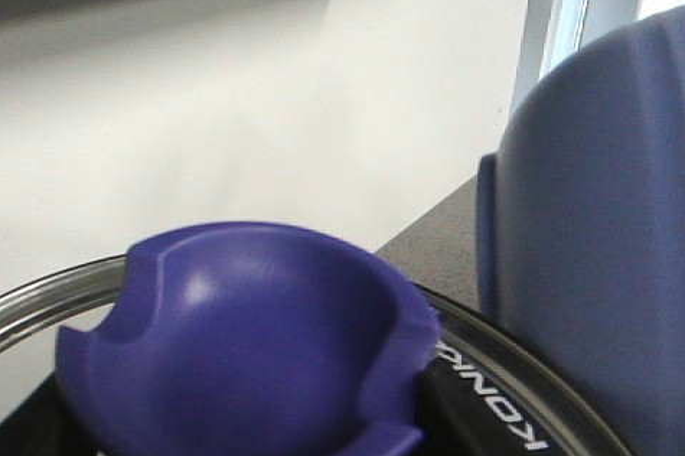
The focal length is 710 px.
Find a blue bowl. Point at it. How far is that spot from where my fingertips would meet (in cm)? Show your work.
Where the fingertips would meet: at (249, 413), depth ≈ 11.6 cm
Blue bowl: at (255, 358), depth ≈ 12.0 cm
Forward = object depth - fingertip depth = 12.0 - 11.6 = 0.4 cm
Right of the fingertips ≈ 0.1 cm
Down from the fingertips ≈ -0.8 cm
Distance = √(forward² + right² + down²) = √(0.4² + 0.1² + (-0.8)²) = 0.9 cm
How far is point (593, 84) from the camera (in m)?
0.199
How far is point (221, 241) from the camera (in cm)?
13.4
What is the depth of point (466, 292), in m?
0.600
